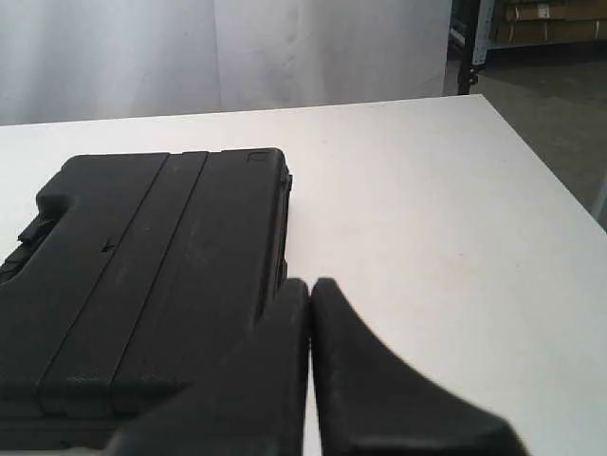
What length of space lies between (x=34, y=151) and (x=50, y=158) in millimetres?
36

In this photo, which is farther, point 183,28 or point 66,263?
point 183,28

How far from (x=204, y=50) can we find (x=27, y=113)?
0.336 m

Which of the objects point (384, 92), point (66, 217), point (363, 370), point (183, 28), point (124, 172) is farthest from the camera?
point (384, 92)

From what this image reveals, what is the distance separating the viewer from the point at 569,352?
31.2 centimetres

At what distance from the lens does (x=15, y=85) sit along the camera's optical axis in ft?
2.640

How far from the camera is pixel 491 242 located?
40.7 cm

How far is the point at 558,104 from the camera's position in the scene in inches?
85.44

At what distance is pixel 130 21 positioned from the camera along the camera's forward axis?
2.524ft

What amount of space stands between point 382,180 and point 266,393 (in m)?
0.445

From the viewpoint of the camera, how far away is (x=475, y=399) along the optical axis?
0.946 feet

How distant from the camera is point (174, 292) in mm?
297

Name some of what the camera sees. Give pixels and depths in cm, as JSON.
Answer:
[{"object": "case", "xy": [142, 275], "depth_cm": 31.0}, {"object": "dark rack leg", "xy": [467, 47], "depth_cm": 87.3}]

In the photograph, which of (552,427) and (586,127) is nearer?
(552,427)

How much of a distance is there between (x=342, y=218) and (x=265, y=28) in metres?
0.453

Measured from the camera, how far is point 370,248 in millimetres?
409

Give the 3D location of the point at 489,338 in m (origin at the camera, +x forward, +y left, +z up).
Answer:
(0.324, -0.129, -0.089)

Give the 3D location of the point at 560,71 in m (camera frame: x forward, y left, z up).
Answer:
(2.504, -1.366, 0.729)
